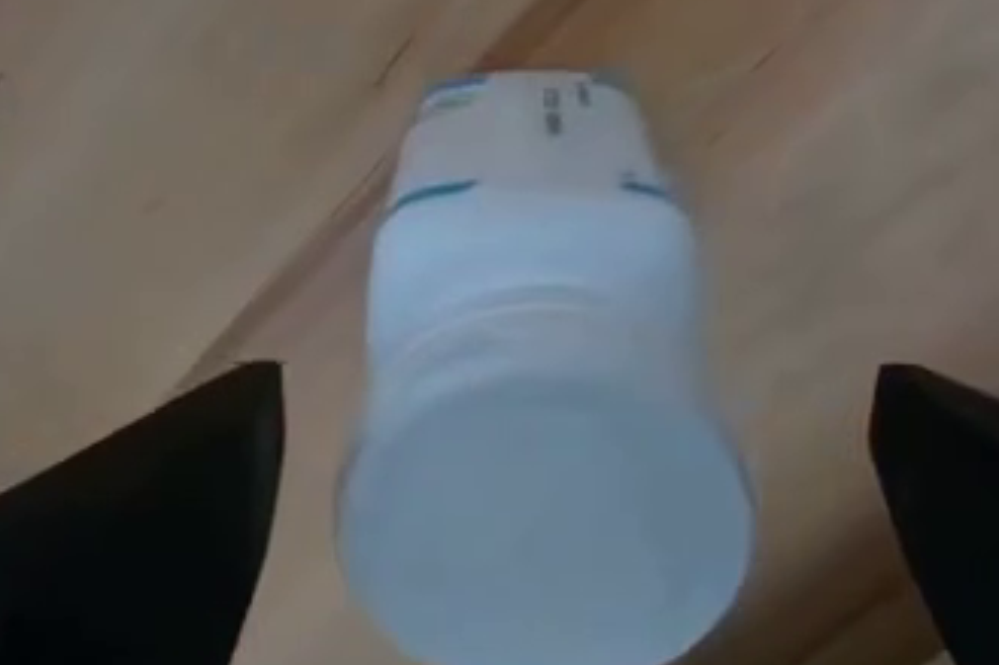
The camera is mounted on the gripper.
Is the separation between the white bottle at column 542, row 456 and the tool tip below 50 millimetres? Yes
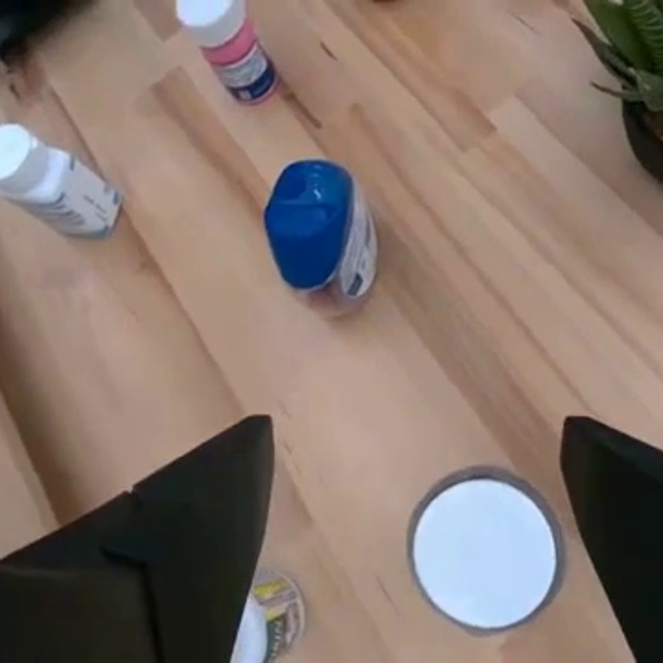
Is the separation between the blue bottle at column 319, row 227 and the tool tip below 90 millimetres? No
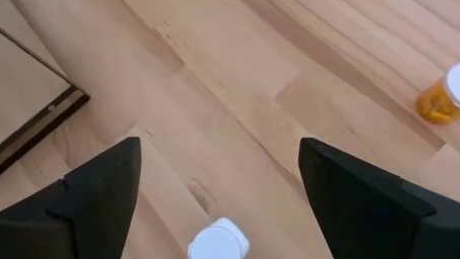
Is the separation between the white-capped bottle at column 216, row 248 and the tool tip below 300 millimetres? Yes
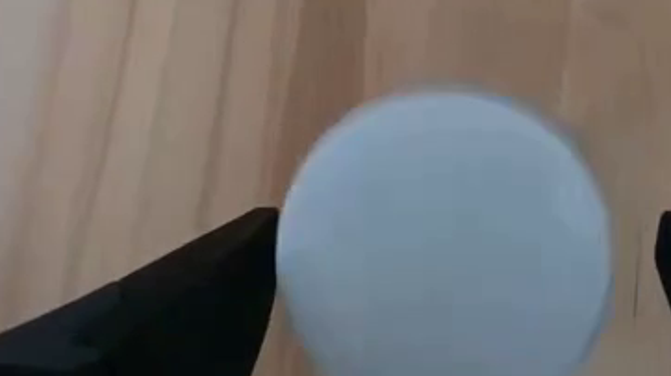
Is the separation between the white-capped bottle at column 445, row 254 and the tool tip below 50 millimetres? Yes
